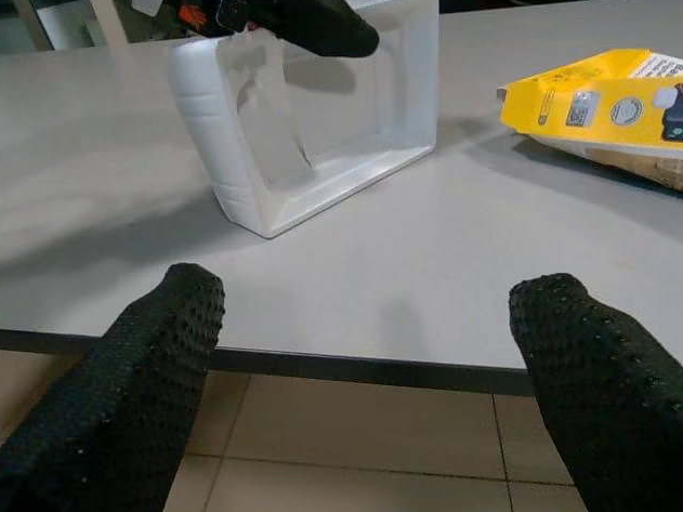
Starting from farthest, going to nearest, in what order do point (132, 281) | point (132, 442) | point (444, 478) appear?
point (444, 478) → point (132, 281) → point (132, 442)

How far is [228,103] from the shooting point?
194mm

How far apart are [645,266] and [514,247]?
0.174ft

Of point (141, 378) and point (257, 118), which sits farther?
point (257, 118)

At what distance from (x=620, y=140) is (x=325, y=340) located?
0.180m

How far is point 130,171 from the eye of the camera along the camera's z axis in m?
0.332

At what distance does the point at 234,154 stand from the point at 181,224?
71mm

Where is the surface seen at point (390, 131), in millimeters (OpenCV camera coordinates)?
(33, -84, 293)

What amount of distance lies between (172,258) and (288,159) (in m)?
0.088

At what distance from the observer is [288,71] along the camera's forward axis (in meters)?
0.251

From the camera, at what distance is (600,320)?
0.073 meters

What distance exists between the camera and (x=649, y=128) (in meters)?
0.209

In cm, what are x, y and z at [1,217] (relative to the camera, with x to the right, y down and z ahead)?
(-23.5, -2.7, 30.0)

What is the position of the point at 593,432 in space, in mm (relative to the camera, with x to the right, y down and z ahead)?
(41, 29, 71)

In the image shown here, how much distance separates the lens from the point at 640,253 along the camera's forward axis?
192 millimetres

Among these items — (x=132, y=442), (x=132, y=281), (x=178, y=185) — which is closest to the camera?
(x=132, y=442)

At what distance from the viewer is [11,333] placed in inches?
8.08

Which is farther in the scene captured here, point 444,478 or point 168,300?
point 444,478

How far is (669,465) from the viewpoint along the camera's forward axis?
0.190 ft

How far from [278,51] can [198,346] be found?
0.571ft

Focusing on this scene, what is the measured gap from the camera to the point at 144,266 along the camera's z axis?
23.0 cm

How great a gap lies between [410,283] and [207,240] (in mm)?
115
